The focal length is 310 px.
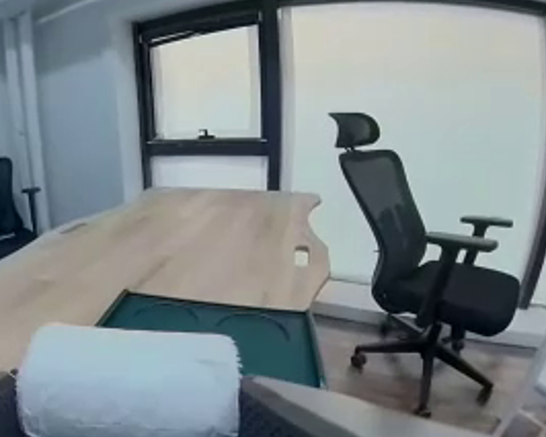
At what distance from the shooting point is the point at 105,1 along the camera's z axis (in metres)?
1.504

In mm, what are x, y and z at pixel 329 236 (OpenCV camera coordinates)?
(357, 115, 2088)

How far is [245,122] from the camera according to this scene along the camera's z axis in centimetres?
195.4

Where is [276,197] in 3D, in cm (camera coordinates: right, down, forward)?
(1.4, -8.0, 127.1)

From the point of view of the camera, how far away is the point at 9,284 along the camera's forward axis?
1.467 feet

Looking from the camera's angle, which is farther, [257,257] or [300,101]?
[300,101]

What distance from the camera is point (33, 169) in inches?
65.77

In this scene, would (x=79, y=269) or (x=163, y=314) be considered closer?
(x=163, y=314)

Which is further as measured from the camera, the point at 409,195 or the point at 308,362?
the point at 409,195

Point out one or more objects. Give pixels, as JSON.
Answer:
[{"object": "white rolled towel", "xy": [126, 390]}]

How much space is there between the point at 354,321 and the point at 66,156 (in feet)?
7.219

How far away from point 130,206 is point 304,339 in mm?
924

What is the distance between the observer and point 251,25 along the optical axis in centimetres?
174.1

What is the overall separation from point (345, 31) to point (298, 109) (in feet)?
1.722

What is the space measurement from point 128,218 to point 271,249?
48.6 cm

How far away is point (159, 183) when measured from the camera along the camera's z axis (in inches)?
83.86

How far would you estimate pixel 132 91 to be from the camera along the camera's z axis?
1830 millimetres

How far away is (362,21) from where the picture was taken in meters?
1.699
